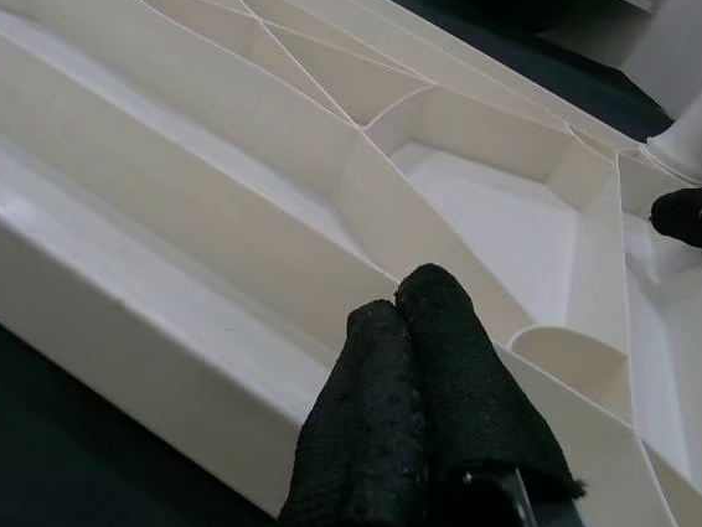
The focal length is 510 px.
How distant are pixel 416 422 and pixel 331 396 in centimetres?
1.4

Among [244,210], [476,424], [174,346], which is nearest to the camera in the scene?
[476,424]

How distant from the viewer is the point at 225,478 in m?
0.109

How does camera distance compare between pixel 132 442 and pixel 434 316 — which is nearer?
pixel 434 316

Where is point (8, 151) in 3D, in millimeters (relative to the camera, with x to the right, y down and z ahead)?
(-101, -33, 152)

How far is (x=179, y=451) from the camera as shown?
0.117m

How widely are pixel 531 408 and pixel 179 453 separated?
3.48 inches

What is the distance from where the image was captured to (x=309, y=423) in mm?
66

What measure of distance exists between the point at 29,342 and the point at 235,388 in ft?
0.198

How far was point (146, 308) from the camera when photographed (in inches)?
4.02

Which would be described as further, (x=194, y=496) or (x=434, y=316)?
(x=194, y=496)

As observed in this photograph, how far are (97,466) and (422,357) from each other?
0.088 metres

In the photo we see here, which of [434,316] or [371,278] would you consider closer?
[434,316]

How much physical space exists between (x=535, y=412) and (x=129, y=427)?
0.326 feet

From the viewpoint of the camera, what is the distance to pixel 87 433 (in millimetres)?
118

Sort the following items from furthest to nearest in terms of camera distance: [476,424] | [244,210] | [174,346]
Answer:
[244,210], [174,346], [476,424]

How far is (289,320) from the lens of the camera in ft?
0.450

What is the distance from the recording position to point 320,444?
6.0cm

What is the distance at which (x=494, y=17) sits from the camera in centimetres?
86.0

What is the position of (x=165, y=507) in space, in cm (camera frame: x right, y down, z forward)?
(-4.1, 5.5, 11.3)

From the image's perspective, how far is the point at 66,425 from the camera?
11.8cm

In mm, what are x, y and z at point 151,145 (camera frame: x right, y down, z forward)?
(-54, -32, 140)

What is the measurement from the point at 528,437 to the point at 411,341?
0.022 m
